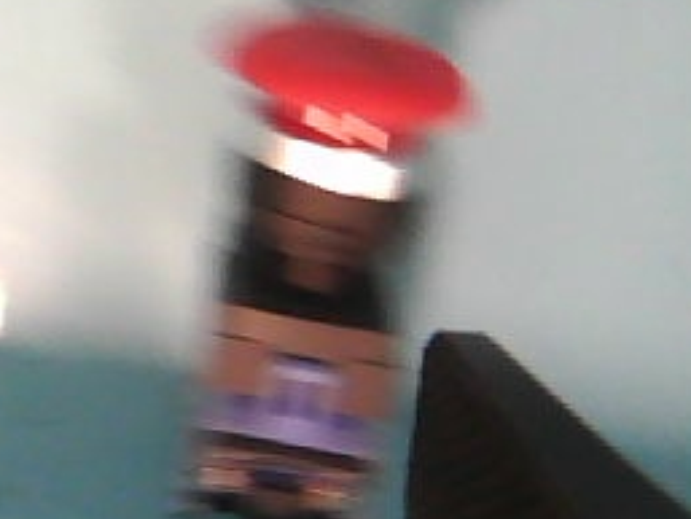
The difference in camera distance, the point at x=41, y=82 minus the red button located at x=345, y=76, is 3 centimetres.
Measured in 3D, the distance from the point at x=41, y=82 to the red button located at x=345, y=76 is 6 centimetres.
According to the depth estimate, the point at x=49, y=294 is 24 centimetres from the camera.
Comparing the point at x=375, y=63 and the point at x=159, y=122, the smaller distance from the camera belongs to the point at x=375, y=63.
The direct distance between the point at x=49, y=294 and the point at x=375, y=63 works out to 8 centimetres.
